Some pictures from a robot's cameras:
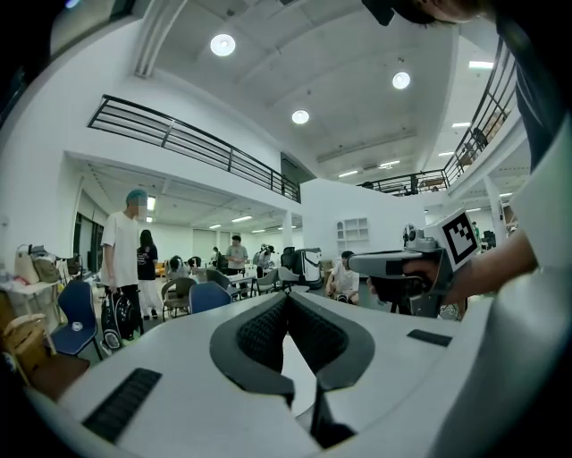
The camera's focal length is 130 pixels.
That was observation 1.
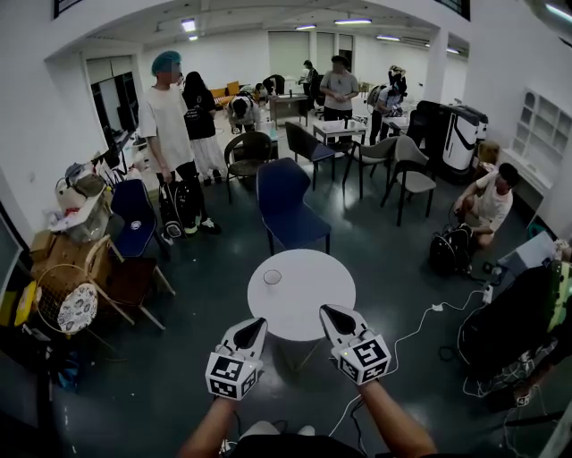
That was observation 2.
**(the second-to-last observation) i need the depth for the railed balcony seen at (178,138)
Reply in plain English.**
Its depth is about 213cm.

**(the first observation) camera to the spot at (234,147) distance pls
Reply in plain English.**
343cm.

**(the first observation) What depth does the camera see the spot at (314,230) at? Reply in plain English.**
Around 529cm.

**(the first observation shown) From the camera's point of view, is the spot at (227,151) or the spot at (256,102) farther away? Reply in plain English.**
The spot at (256,102), I'd say.

